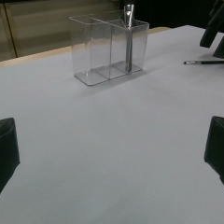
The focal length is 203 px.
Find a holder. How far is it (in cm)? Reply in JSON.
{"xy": [99, 51], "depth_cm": 31.5}
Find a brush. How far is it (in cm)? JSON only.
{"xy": [221, 61], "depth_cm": 41.2}
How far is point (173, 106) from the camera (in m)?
0.291
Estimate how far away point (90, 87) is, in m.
0.342
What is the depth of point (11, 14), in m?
1.352
